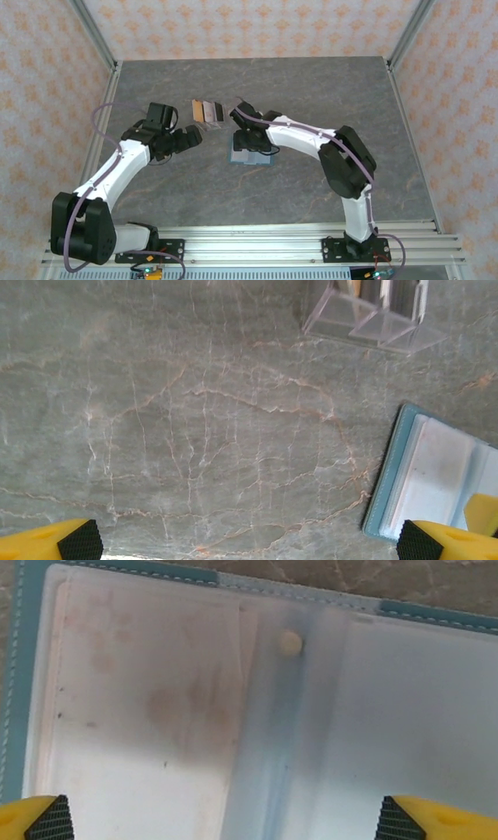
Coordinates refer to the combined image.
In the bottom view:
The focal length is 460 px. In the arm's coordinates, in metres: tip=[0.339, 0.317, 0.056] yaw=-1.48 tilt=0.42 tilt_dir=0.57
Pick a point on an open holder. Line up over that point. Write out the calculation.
Open holder: pixel (299, 719)
Where the gripper would land: (244, 769)
Error right in the picture ≈ 0.014 m
Error up in the picture ≈ 0.014 m
Picture right, in the arm's axes = (cos(yaw), sin(yaw)) = (cos(-1.48), sin(-1.48)) = (0.091, -0.996)
Picture up, in the arm's axes = (-sin(yaw), cos(yaw)) = (0.996, 0.091)
Move = error right × picture right + error up × picture up = 0.014 × (0.091, -0.996) + 0.014 × (0.996, 0.091) = (0.015, -0.013) m
Goal = tip + move = (0.339, 0.317) + (0.015, -0.013) = (0.354, 0.304) m
Length of the move = √(0.015² + (-0.013)²) = 0.01985 m
Already lined up (within 0.02 m)? 0.01985 < 0.02, so yes
